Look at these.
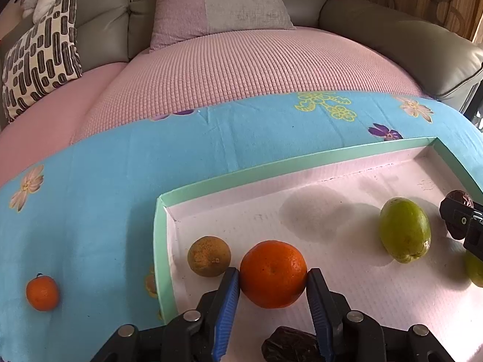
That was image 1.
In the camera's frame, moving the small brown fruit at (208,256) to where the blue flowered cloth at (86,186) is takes 16 centimetres left, 5 centimetres up and 5 centimetres forward.
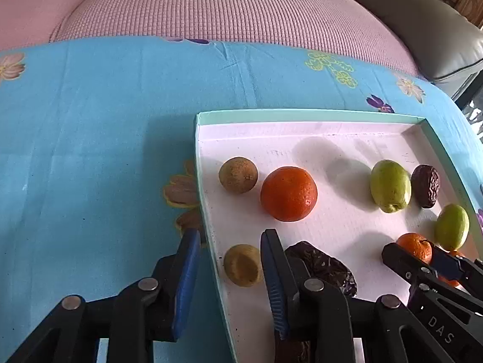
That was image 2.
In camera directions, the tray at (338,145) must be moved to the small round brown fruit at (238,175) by 10 centimetres left, 3 centimetres down and 6 centimetres back.
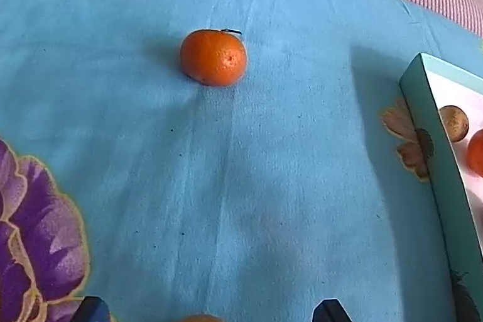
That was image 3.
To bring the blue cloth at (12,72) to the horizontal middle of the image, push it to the right.
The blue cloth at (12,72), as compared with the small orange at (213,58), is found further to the left in the image.
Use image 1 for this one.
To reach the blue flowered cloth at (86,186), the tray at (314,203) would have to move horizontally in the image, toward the left.
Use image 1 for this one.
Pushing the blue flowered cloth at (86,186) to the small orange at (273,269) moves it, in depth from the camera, closer
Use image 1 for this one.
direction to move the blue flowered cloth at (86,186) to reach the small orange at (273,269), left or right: right
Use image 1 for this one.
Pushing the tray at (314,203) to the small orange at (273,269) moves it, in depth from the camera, closer
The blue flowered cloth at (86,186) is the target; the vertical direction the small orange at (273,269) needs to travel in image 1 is up.
